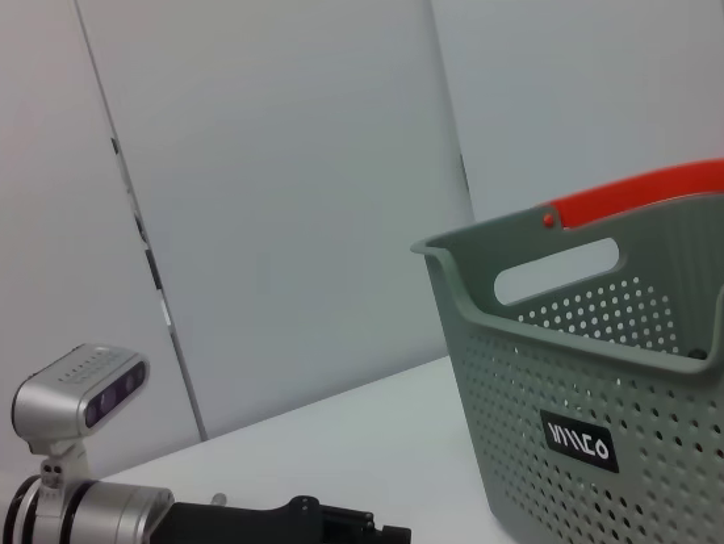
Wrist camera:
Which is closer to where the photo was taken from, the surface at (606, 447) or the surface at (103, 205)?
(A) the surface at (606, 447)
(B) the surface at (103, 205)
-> A
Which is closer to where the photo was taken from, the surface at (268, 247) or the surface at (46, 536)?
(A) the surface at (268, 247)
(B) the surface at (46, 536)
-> B
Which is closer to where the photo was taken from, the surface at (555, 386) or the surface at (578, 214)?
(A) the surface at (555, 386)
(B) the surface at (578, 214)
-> A
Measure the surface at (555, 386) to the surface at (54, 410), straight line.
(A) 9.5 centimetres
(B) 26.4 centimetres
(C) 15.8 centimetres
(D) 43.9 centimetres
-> B
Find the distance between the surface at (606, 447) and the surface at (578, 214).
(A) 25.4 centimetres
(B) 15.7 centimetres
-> A
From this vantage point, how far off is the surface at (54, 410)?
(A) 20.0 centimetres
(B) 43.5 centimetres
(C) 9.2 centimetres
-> B
